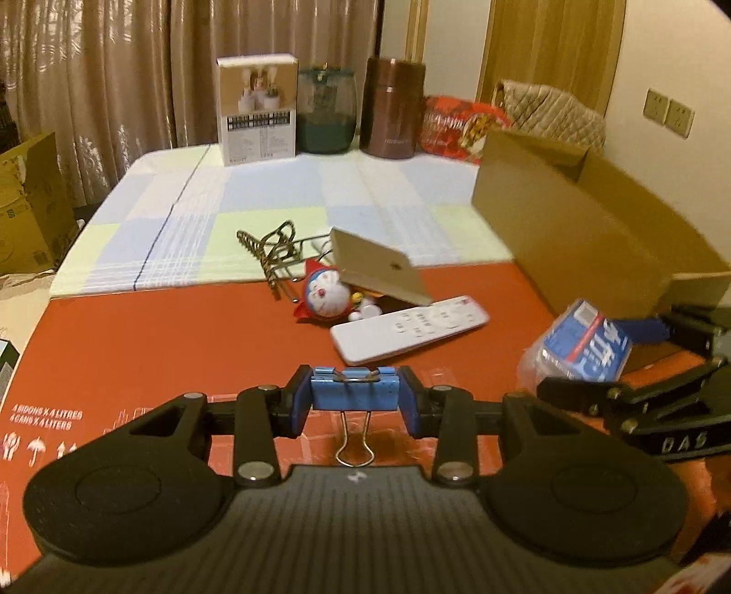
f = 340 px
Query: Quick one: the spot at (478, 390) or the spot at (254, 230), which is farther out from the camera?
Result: spot at (254, 230)
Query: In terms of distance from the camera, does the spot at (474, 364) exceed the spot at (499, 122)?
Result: No
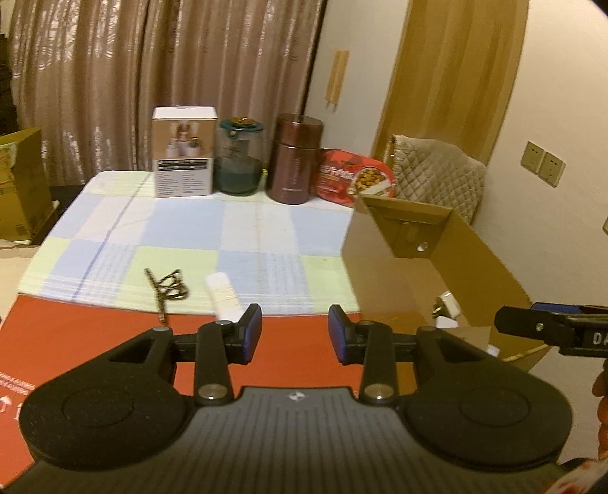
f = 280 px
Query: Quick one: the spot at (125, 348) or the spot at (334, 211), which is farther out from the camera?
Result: spot at (334, 211)
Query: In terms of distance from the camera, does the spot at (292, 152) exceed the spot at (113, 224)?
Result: Yes
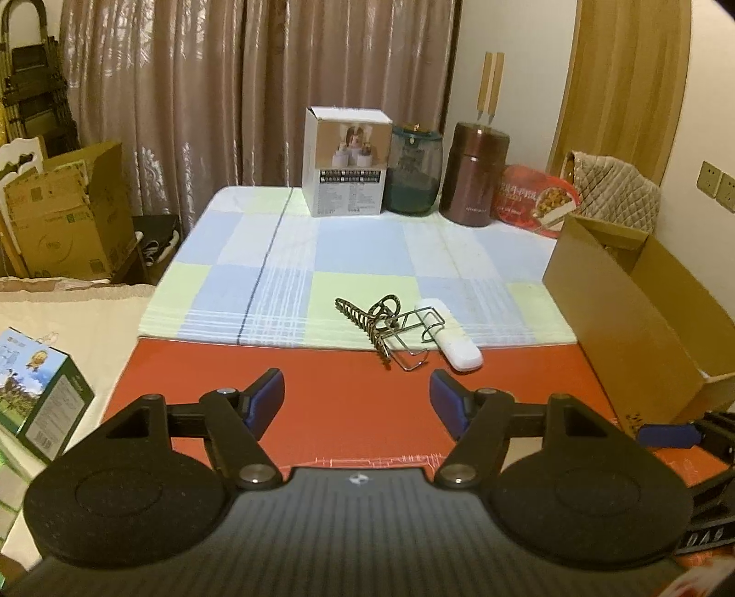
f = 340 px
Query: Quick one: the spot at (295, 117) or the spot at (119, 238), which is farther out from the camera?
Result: spot at (295, 117)
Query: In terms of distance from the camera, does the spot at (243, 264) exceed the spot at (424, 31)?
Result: No
